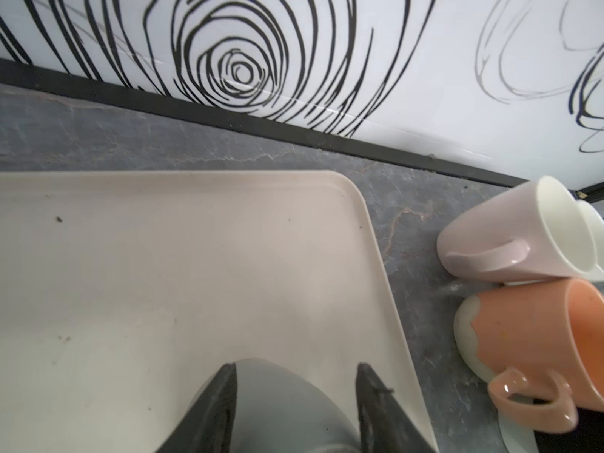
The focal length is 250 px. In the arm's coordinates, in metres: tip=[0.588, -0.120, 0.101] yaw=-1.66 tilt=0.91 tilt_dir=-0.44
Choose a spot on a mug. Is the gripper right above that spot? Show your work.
Mug: at (538, 335)
Spot straight below the gripper: (238, 358)
Error right in the picture ~ 0.209 m
Error up in the picture ~ 0.012 m
Picture right, in the arm's axes = (cos(yaw), sin(yaw)) = (cos(-1.66), sin(-1.66)) = (-0.089, -0.996)
Picture up, in the arm's axes = (-sin(yaw), cos(yaw)) = (0.996, -0.089)
Move = error right * picture right + error up * picture up = 0.209 * (-0.089, -0.996) + 0.012 * (0.996, -0.089) = (-0.007, -0.209) m
Goal = tip + move = (0.588, -0.120) + (-0.007, -0.209) = (0.581, -0.329) m
Distance to move = sqrt((-0.007)**2 + (-0.209)**2) = 0.209 m
Lined up (within 0.02 m)? 0.209 >= 0.02, so no
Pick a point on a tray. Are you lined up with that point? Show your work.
Tray: at (116, 282)
Spot straight below the gripper: (238, 358)
Error right in the picture ~ -0.079 m
Error up in the picture ~ 0.042 m
Picture right, in the arm's axes = (cos(yaw), sin(yaw)) = (cos(-1.66), sin(-1.66)) = (-0.089, -0.996)
Picture up, in the arm's axes = (-sin(yaw), cos(yaw)) = (0.996, -0.089)
Move = error right * picture right + error up * picture up = -0.079 * (-0.089, -0.996) + 0.042 * (0.996, -0.089) = (0.049, 0.075) m
Goal = tip + move = (0.588, -0.120) + (0.049, 0.075) = (0.637, -0.045) m
Distance to move = sqrt(0.049**2 + 0.075**2) = 0.090 m
Lined up (within 0.02 m)? 0.090 >= 0.02, so no
